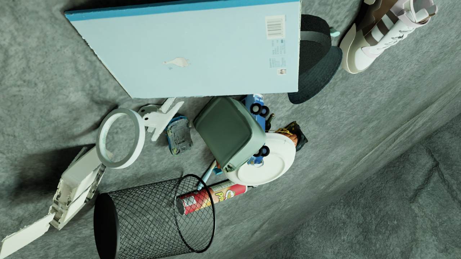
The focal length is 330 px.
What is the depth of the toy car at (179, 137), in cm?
63.5
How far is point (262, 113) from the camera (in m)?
0.653
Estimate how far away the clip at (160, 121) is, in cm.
55.8
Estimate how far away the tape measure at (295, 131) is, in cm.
91.4
